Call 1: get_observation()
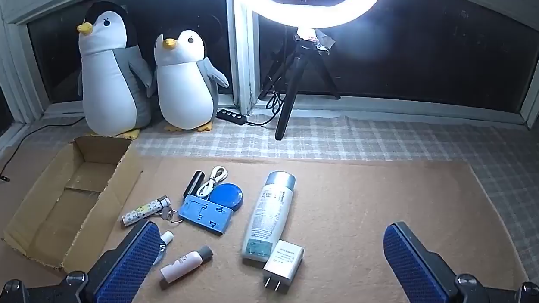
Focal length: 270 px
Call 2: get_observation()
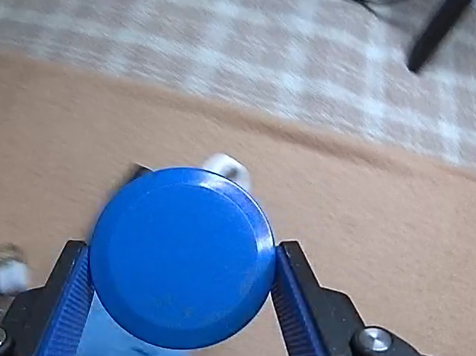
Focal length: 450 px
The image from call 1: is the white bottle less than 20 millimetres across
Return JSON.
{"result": false}
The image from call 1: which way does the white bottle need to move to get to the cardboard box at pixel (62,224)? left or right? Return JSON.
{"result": "left"}
